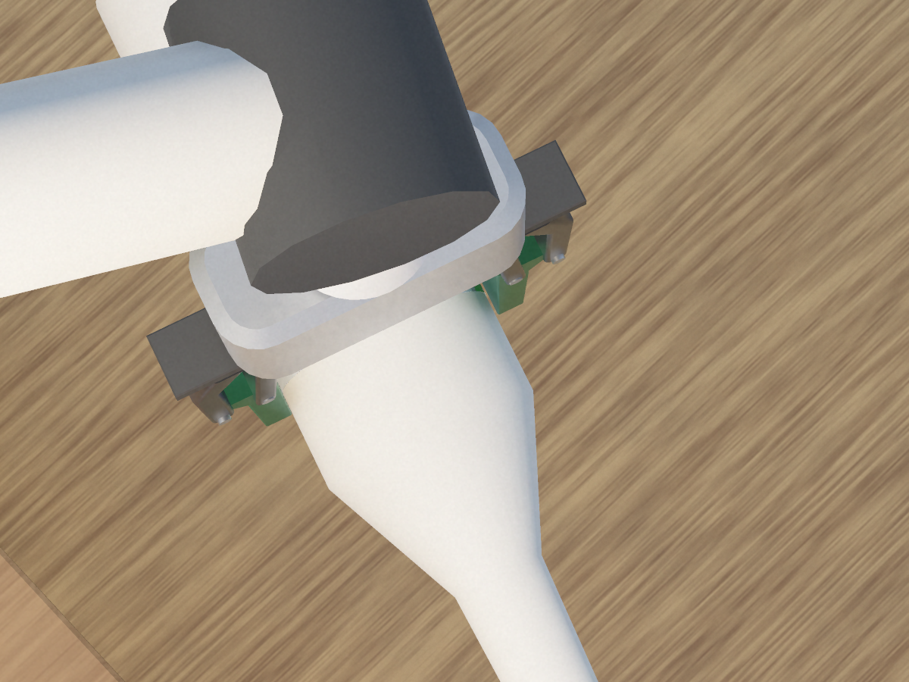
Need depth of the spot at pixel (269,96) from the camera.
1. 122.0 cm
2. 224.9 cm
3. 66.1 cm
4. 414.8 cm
3

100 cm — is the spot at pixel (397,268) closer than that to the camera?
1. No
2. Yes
2

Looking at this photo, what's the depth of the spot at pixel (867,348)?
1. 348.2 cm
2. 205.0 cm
2

